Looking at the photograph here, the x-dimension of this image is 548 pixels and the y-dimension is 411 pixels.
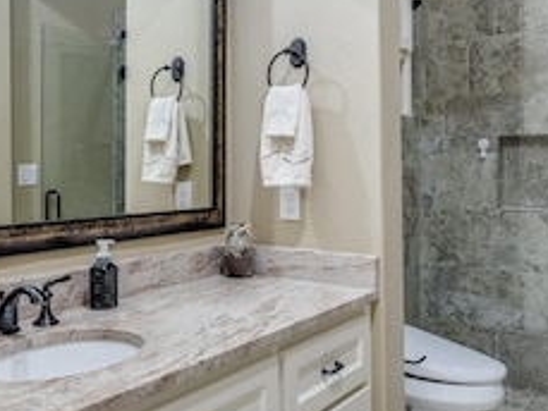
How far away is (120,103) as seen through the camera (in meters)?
1.69

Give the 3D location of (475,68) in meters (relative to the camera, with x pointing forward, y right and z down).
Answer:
(3.09, 0.98, -0.69)

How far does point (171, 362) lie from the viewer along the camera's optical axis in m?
1.10

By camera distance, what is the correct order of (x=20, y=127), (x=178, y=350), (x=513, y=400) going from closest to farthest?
(x=178, y=350) → (x=20, y=127) → (x=513, y=400)

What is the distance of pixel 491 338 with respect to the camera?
3.18 meters

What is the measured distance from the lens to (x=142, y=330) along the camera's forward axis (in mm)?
1320

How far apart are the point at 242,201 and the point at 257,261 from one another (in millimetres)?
211

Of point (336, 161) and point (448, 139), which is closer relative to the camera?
point (336, 161)

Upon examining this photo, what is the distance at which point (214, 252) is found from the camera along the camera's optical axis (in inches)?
77.1

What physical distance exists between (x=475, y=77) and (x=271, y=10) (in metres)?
1.53

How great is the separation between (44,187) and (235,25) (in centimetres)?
90

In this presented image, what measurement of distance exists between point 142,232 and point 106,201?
5.9 inches

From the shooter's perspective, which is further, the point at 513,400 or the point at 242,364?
the point at 513,400

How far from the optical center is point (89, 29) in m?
1.58

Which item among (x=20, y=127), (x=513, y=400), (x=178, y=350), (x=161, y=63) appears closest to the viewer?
(x=178, y=350)

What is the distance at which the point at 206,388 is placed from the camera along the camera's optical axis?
116cm

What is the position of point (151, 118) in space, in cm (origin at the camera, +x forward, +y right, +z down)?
(179, -38, -27)

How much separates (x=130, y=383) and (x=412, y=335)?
1.76 metres

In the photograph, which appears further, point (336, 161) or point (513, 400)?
point (513, 400)

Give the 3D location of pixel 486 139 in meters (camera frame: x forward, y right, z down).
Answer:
(3.08, 1.02, -0.33)

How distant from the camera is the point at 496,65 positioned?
3035 millimetres

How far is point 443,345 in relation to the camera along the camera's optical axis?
248 cm

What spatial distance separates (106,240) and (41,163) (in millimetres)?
263
